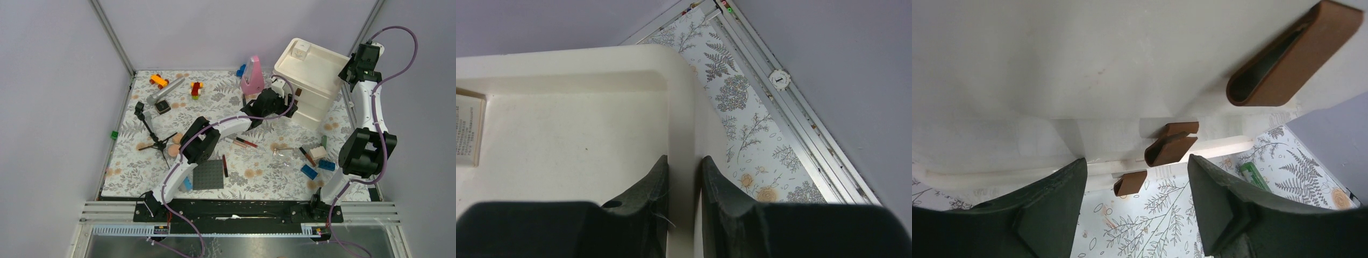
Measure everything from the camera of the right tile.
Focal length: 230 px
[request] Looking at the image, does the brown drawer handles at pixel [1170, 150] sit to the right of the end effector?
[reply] Yes.
